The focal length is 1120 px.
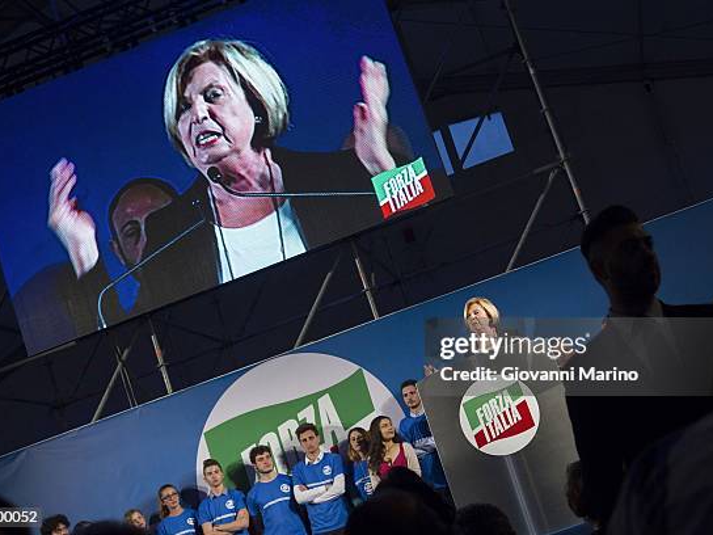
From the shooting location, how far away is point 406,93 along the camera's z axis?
33.7 ft

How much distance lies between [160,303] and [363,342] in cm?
220

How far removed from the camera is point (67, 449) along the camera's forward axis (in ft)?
32.2

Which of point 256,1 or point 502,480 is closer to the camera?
point 502,480

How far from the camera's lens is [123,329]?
1802 cm

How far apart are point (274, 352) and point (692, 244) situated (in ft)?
33.7

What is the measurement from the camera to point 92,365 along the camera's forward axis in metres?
19.0

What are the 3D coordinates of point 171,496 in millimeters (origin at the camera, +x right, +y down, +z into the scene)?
(-1550, 1912, 9377)

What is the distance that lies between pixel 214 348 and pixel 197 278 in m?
8.06

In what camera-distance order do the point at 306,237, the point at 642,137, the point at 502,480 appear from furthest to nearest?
the point at 642,137 > the point at 306,237 > the point at 502,480

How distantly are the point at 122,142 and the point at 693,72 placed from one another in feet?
32.4

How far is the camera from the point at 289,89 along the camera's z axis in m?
10.5

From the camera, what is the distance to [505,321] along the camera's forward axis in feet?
28.1

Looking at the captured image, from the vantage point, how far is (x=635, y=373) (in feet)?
8.01

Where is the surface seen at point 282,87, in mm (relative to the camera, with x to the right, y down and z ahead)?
(-695, -1691, 10529)

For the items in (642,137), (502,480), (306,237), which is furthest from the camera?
(642,137)

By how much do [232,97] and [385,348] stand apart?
2.98 metres

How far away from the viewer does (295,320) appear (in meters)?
18.3

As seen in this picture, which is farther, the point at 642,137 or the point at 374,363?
the point at 642,137

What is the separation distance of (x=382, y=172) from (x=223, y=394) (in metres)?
2.44

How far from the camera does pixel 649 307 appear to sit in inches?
98.2

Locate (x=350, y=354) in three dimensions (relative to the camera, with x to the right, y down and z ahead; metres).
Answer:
(-0.05, 0.73, 9.34)

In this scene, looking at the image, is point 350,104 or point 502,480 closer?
point 502,480
